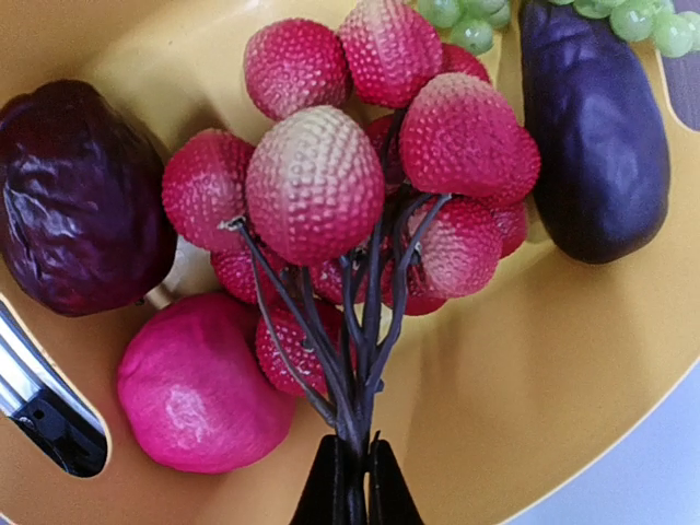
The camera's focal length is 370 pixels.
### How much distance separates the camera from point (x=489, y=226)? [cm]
About 10.9 cm.

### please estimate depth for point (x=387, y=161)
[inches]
Point (x=387, y=161) sits about 4.4 in away.

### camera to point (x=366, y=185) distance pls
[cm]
The depth is 8.9 cm.

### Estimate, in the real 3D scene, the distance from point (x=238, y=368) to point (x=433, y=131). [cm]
That's roughly 9.6 cm.

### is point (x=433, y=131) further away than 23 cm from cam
nope

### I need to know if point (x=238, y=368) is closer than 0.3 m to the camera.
yep

